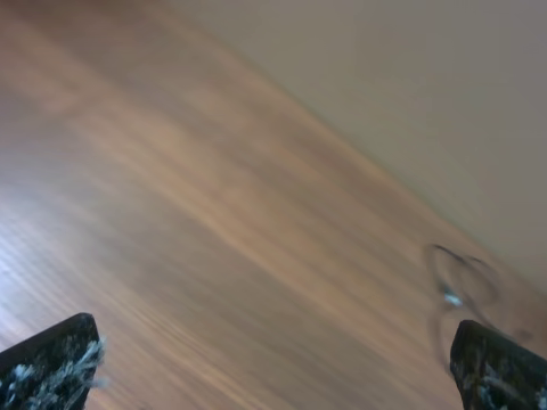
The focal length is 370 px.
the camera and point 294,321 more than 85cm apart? no
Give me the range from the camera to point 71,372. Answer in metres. 0.084m from the camera.
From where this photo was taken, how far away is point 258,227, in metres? The camera is 0.495m from point 258,227.
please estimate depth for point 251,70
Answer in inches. Depth: 28.4in.
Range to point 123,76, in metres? 0.535m or so.
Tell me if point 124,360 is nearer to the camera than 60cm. yes
